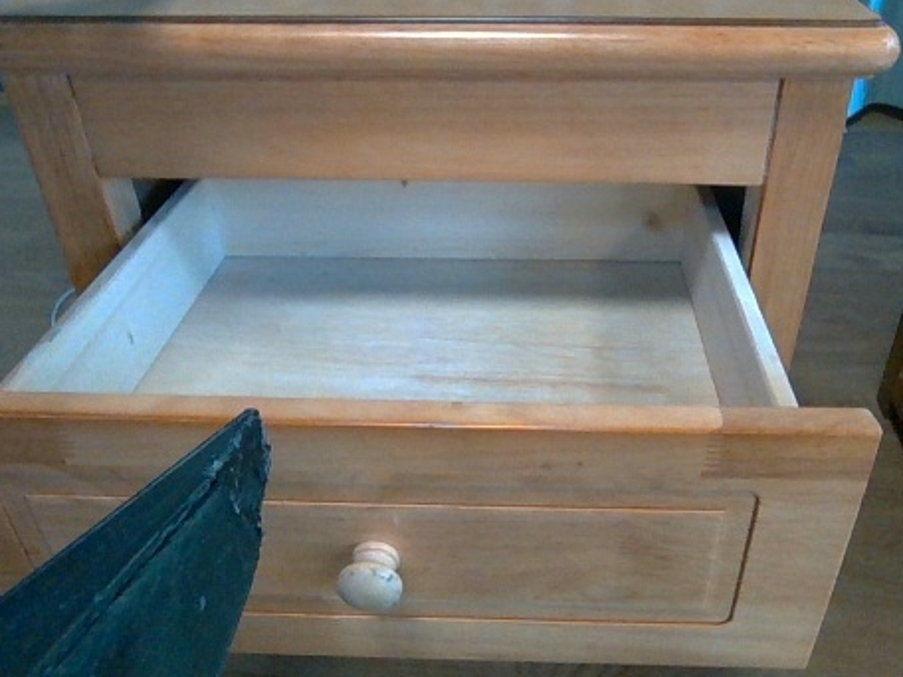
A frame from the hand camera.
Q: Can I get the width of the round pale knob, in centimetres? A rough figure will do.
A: around 2 cm
